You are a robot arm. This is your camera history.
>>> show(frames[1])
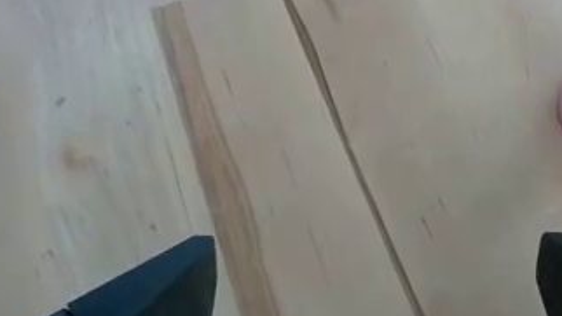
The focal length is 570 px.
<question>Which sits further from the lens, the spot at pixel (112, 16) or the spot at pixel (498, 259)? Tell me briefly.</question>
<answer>The spot at pixel (112, 16) is deeper.</answer>
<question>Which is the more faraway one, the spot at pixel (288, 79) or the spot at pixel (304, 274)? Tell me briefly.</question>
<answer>The spot at pixel (288, 79) is more distant.</answer>
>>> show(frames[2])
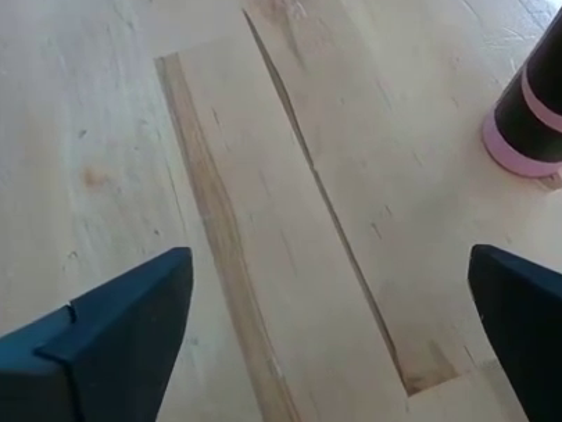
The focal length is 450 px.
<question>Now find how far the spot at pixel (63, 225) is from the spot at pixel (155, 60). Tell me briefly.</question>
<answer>I get 7.7 cm.</answer>
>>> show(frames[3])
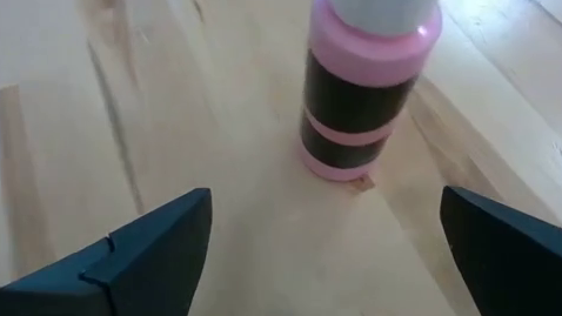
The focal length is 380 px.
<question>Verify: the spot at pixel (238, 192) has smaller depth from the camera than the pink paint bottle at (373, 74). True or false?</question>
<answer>False</answer>
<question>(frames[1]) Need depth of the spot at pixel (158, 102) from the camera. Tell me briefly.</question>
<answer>Approximately 18.1 cm.</answer>
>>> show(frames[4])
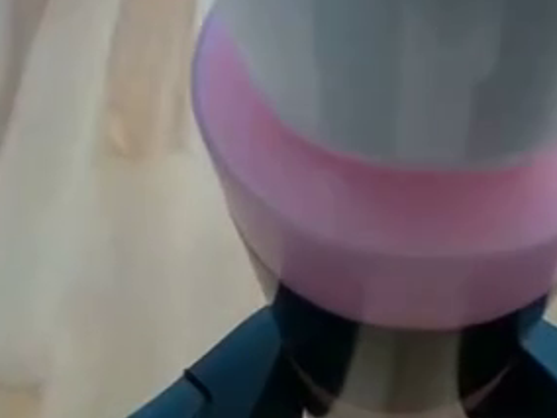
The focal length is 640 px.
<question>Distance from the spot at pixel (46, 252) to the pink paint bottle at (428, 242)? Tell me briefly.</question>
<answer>The distance is about 22.1 cm.</answer>
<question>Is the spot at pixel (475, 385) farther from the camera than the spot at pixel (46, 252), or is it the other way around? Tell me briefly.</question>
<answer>My answer is the spot at pixel (46, 252).</answer>
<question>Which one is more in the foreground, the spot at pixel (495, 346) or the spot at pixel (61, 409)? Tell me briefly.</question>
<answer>The spot at pixel (495, 346), by the look of it.</answer>
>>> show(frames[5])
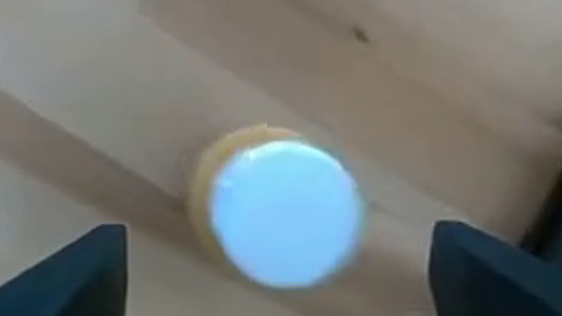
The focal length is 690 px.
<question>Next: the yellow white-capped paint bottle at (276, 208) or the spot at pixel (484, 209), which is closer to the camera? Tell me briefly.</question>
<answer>I'd say the yellow white-capped paint bottle at (276, 208).</answer>
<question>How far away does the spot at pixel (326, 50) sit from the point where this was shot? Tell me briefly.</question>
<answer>Somewhere near 22.8 cm.</answer>
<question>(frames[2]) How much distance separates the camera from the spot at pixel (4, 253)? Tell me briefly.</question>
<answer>The depth is 15.9 cm.</answer>
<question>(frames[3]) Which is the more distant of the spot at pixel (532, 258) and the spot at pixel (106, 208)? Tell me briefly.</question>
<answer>The spot at pixel (106, 208), by depth.</answer>
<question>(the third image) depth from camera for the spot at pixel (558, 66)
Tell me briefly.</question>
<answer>It's roughly 18.2 cm from the lens.</answer>
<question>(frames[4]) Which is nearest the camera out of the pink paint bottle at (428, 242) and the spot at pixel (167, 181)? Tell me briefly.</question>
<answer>The pink paint bottle at (428, 242) sits closer.</answer>
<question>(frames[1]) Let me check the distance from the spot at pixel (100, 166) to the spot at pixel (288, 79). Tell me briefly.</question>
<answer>I'd say 6.3 cm.</answer>
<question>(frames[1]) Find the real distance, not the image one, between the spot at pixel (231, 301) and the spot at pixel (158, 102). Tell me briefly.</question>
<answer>6.7 cm</answer>
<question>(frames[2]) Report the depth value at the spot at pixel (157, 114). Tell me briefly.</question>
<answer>The camera is 17.9 cm from the spot at pixel (157, 114).</answer>
